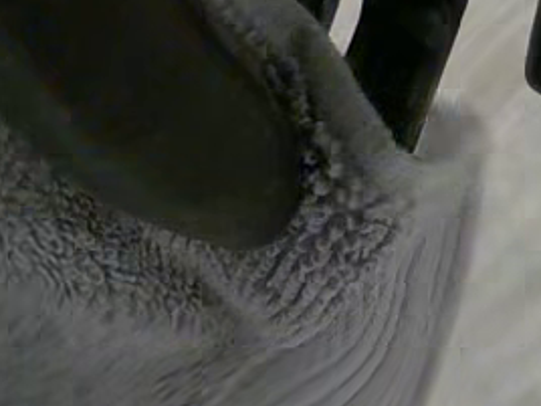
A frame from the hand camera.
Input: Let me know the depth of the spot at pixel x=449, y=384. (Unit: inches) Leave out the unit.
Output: 20.3
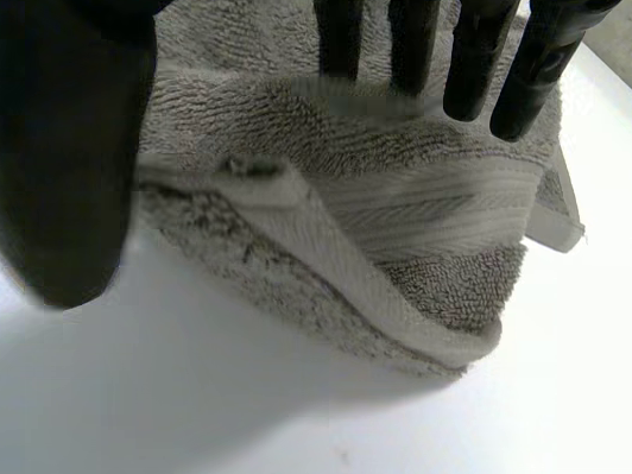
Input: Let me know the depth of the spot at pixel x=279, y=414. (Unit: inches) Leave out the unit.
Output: 8.3
